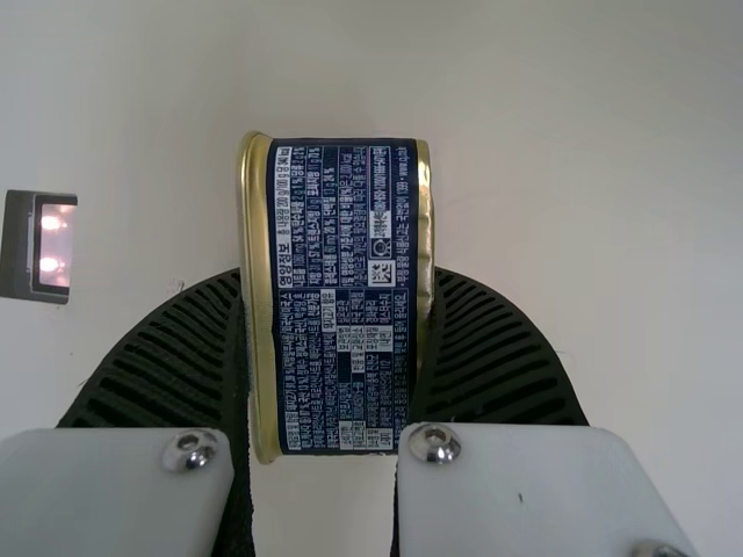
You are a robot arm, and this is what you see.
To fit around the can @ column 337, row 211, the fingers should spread 5 cm.
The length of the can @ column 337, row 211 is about 8 cm.
